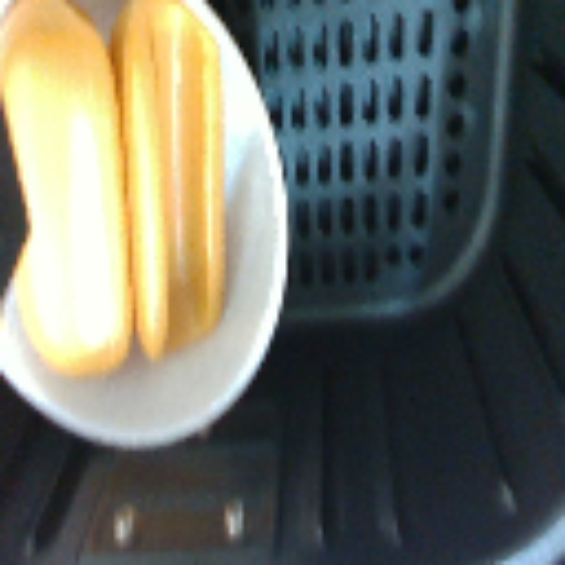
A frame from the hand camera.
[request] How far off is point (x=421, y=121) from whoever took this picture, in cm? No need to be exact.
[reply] 21 cm
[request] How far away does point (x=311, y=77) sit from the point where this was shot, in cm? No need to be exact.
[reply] 21 cm
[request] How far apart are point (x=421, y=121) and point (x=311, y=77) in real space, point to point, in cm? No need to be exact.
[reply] 4 cm
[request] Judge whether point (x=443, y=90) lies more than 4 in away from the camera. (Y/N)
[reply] Y
